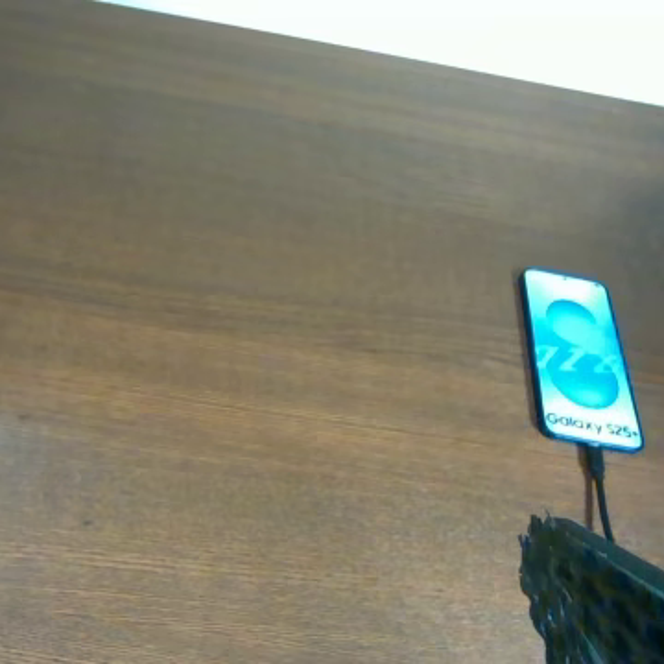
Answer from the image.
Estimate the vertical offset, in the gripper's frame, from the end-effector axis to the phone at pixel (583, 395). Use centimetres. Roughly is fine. Down 17 cm.
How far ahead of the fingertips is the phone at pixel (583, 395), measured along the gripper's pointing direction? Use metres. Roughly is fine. 0.31 m.
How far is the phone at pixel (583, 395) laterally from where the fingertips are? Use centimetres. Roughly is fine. Right 24 cm.
